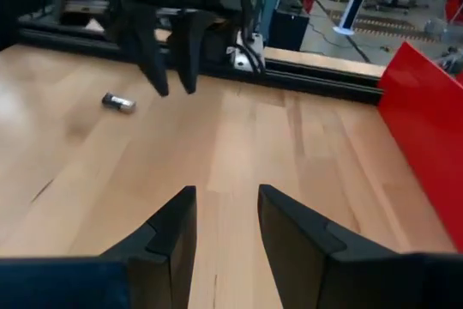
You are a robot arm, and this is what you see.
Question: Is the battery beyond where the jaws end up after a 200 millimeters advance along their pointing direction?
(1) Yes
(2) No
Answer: 1

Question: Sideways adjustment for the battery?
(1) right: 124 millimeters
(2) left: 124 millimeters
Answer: 2

